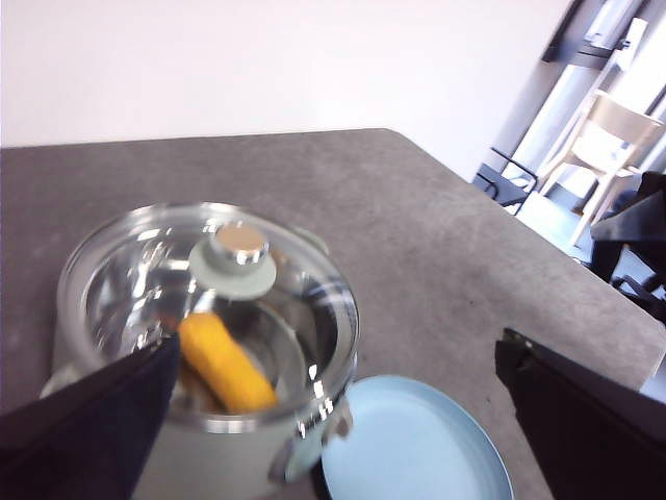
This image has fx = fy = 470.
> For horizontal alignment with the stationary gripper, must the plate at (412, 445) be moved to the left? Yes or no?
Yes
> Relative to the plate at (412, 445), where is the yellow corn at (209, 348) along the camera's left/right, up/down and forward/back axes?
Left 192 millimeters; up 116 millimeters; back 73 millimeters
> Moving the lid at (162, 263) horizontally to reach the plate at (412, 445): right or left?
Right
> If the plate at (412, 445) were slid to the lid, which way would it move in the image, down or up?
Up
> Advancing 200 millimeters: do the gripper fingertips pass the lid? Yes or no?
No
